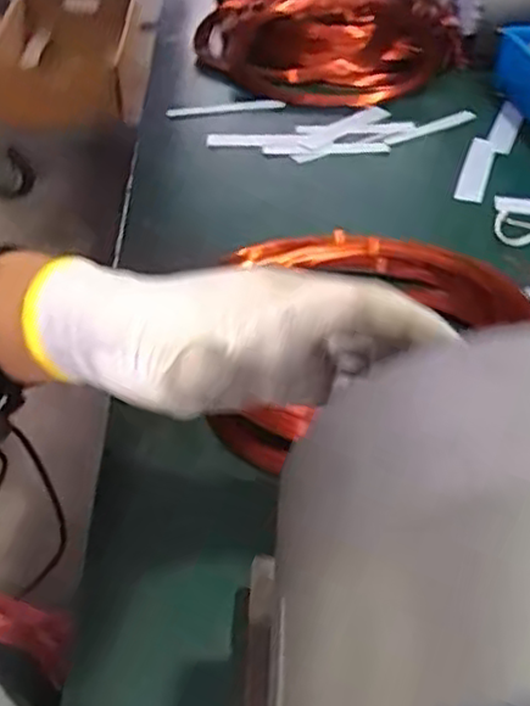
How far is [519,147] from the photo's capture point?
0.67 meters

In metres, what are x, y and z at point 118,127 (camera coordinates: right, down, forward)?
(-0.358, -0.560, 1.923)

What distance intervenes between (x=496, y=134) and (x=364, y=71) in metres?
0.17

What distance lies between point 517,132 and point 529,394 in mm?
574

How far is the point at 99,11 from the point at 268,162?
5.714ft

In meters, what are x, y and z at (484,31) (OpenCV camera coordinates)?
(0.231, -0.339, 0.780)

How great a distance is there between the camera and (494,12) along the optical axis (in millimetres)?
758

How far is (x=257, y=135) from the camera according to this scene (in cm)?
67.4

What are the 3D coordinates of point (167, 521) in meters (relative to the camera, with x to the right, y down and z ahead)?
(-0.049, 0.087, 0.392)

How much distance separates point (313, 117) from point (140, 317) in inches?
18.66

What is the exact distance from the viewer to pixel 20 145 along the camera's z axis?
6.738ft

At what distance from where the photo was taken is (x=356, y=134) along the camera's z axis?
0.69 metres

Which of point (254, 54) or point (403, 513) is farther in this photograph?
point (254, 54)

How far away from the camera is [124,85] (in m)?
1.89

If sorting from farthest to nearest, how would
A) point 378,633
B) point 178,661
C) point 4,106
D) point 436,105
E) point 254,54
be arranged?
point 4,106 → point 254,54 → point 436,105 → point 178,661 → point 378,633

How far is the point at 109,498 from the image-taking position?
41.2 centimetres

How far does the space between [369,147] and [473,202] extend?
11.9cm

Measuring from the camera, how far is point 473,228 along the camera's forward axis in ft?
2.00

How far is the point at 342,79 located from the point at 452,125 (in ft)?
0.43

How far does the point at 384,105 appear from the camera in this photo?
72.9 cm

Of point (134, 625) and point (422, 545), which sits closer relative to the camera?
point (422, 545)

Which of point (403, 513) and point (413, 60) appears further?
point (413, 60)

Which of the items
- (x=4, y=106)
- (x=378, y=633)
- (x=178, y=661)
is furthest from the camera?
(x=4, y=106)
